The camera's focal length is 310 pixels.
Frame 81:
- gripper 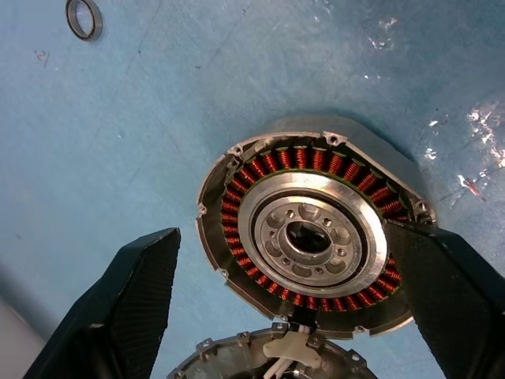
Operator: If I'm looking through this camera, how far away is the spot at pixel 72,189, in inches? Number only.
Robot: 9
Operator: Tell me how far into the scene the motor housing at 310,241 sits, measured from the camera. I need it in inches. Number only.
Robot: 5
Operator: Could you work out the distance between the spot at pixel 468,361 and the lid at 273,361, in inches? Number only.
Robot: 3
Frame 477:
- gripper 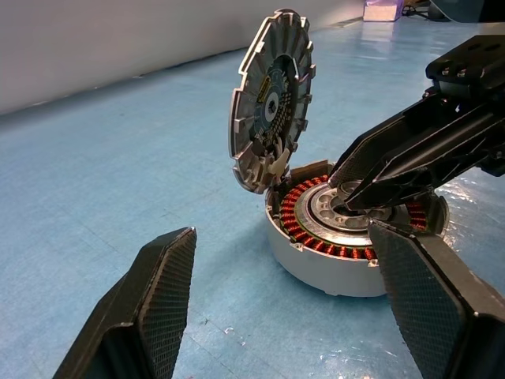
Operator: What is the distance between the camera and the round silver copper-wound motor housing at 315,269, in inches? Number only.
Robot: 6
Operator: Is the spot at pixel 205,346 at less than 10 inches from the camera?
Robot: yes
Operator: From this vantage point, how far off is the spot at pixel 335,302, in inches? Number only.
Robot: 6
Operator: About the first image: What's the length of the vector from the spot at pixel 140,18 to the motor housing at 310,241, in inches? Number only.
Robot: 5
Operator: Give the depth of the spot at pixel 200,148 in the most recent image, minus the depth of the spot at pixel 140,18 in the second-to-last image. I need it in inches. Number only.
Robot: 7
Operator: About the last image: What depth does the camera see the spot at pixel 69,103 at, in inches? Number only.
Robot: 18
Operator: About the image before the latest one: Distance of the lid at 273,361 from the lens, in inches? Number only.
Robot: 5
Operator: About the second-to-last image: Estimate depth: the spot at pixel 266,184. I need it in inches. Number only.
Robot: 5
